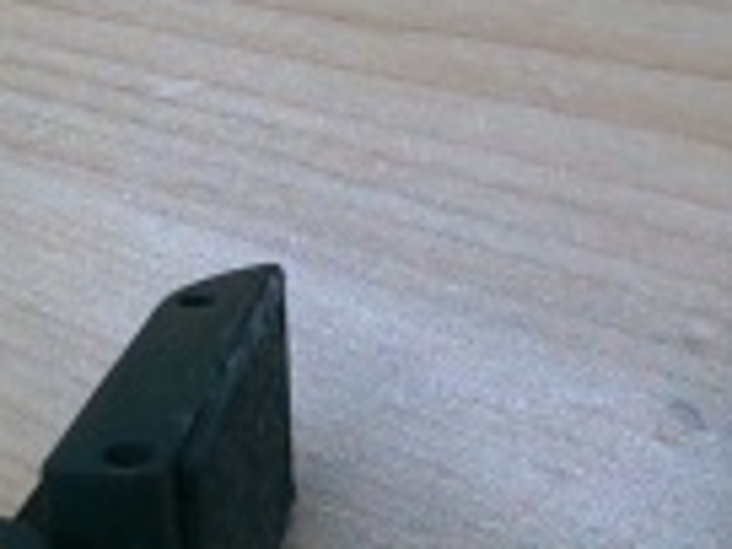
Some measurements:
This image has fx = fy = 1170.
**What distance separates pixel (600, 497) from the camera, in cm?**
about 10.6 centimetres

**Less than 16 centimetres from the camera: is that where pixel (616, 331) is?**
yes

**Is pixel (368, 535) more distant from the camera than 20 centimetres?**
no

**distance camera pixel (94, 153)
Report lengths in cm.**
about 13.1 centimetres

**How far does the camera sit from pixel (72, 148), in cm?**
about 13.2 centimetres

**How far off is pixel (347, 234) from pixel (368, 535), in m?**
about 0.033 metres

